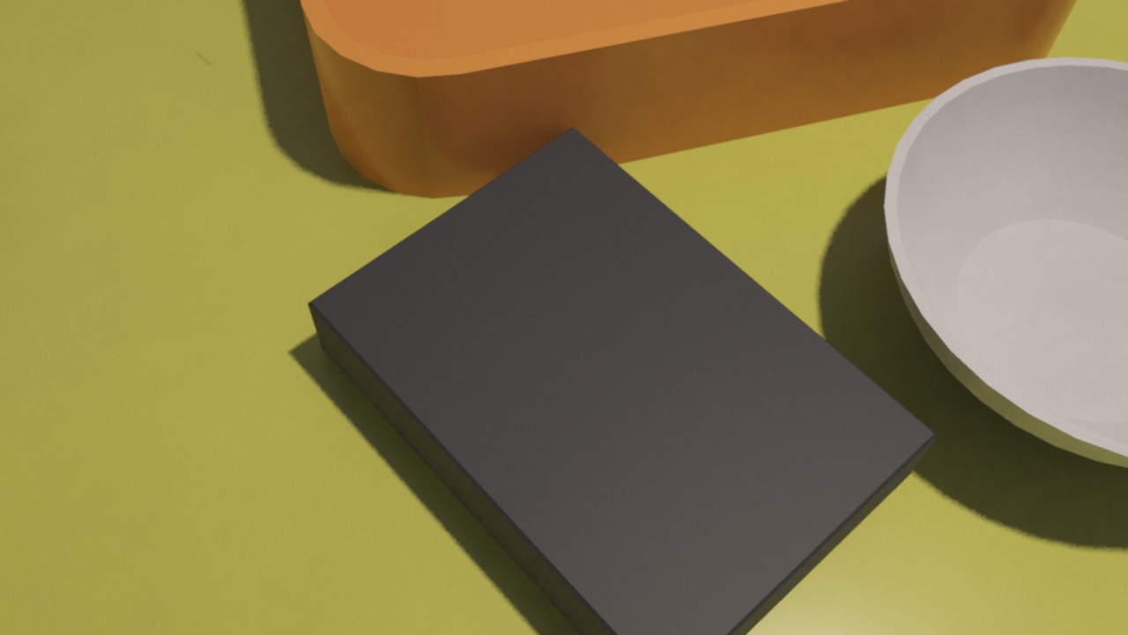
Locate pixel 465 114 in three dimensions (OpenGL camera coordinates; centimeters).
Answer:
(-2.6, 5.4, -29.0)

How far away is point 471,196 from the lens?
0.947 ft

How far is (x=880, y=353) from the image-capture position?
29.4 cm

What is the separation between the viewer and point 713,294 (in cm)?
27.4

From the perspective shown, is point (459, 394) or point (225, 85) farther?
point (225, 85)

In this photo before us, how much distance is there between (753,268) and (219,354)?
0.147m

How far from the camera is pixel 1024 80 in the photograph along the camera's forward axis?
0.981 feet

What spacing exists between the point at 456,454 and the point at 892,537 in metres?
0.108

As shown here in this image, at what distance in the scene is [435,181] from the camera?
12.27 inches

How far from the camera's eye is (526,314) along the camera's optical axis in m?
0.269

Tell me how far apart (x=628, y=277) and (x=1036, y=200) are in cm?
12.7

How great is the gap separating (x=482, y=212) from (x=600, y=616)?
4.33 inches

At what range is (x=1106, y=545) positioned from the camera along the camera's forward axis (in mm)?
266

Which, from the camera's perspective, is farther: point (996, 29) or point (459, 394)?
point (996, 29)

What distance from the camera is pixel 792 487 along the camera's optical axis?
24.6cm

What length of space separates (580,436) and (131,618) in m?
0.111

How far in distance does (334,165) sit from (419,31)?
5.8 cm

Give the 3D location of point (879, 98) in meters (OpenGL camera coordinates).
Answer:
(0.097, 0.067, -0.336)

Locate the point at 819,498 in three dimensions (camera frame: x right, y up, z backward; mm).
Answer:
(57, -41, -245)

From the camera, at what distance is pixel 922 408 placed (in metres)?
0.285
